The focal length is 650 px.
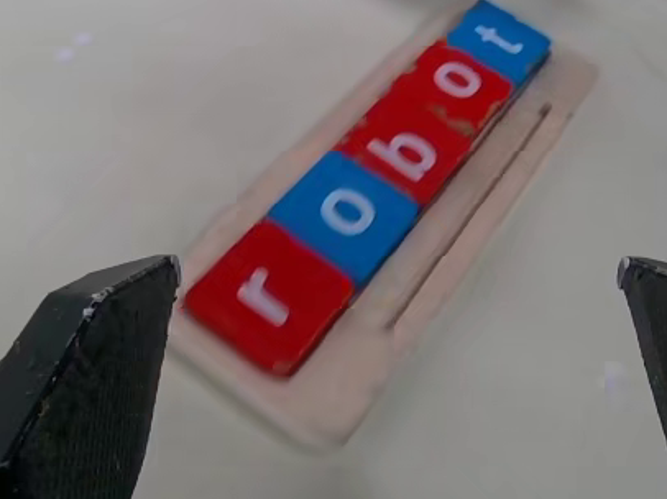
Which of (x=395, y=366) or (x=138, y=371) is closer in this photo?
(x=138, y=371)

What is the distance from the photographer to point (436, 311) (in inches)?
6.71

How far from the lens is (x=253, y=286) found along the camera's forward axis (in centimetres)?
16.0

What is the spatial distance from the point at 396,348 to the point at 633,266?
0.240ft

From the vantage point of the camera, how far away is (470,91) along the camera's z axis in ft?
0.688

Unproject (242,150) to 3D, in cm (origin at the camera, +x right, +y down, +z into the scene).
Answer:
(-2.7, -3.0, 19.6)

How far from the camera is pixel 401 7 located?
24.2 centimetres

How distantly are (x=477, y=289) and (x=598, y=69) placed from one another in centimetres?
10.7

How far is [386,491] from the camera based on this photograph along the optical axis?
0.476 feet

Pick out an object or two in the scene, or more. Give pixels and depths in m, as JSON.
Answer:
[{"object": "wooden tray", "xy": [480, 201], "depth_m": 0.191}]

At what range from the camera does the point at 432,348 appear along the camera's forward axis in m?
0.167

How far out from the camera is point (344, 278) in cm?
16.5

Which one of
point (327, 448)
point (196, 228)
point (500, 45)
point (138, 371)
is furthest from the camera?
point (500, 45)

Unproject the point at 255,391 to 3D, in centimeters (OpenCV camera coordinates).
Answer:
(-1.8, 3.3, 15.1)

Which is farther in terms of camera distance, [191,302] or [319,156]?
[319,156]

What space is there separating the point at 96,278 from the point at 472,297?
11.6 cm

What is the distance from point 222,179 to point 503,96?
0.096 m

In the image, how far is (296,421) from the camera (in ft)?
0.486
